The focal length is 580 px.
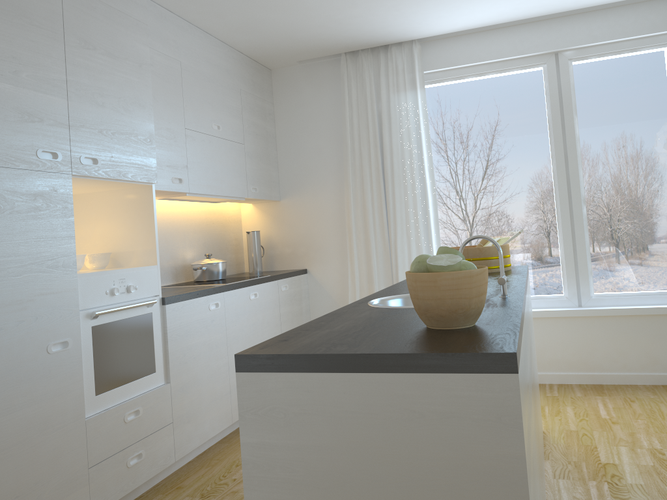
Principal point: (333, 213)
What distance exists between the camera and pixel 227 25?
3.96 metres

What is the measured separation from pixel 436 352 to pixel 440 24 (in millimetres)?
3575

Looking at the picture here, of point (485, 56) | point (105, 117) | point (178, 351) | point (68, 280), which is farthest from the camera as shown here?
point (485, 56)

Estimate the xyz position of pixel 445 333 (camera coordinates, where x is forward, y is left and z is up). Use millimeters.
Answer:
(1349, -261, -279)

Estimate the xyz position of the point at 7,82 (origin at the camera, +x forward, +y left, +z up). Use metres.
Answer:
(2.21, 1.25, 0.50)

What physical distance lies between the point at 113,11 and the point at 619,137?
3492mm

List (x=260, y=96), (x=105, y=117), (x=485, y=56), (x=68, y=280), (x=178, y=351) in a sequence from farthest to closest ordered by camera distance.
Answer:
(x=260, y=96)
(x=485, y=56)
(x=178, y=351)
(x=105, y=117)
(x=68, y=280)

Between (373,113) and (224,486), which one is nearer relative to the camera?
(224,486)

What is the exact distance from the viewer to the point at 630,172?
4193 mm

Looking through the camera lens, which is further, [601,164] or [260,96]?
[260,96]

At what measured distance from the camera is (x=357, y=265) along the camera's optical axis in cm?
469

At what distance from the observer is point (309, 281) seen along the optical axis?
4900mm

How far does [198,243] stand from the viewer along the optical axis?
4441 mm

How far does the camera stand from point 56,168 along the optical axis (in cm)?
240

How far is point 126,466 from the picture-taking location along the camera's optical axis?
2640 millimetres

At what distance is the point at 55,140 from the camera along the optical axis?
94.7 inches

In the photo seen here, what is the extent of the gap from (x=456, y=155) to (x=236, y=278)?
6.49ft

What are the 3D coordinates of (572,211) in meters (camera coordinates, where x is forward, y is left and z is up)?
(4.33, -1.79, 0.01)

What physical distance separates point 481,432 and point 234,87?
3.71 m

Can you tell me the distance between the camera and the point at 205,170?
3885 mm

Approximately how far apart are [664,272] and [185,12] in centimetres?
374

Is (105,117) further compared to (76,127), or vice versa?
(105,117)

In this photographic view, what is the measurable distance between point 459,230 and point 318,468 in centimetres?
355
